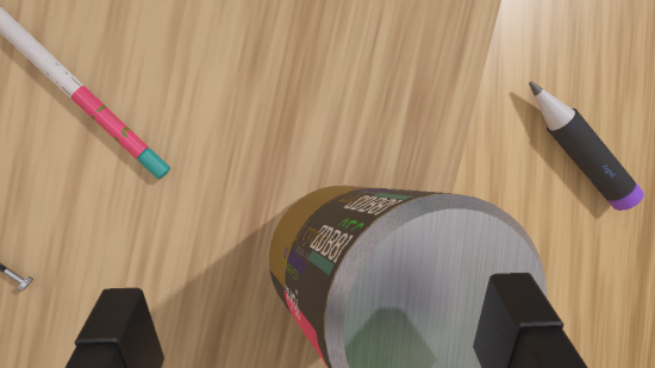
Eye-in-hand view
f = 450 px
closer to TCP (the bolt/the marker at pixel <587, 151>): The bolt
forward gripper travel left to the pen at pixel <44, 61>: 0.12 m
